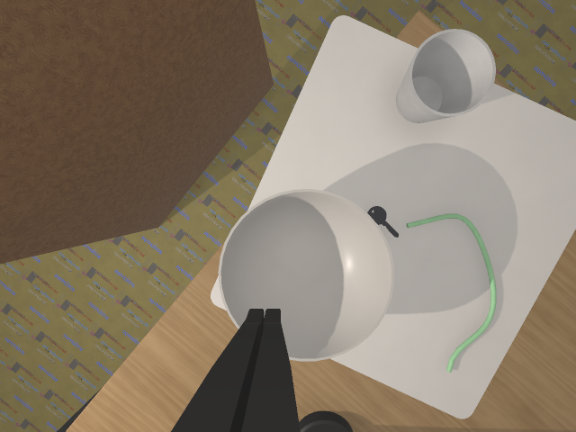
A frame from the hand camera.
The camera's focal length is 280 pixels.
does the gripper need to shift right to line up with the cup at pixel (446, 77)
Yes
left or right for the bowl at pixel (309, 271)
Right
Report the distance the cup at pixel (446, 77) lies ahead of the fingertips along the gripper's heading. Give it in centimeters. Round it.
22 cm
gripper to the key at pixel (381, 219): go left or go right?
Right
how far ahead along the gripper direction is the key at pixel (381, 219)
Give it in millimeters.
250 mm
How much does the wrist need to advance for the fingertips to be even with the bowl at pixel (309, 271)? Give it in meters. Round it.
0.26 m
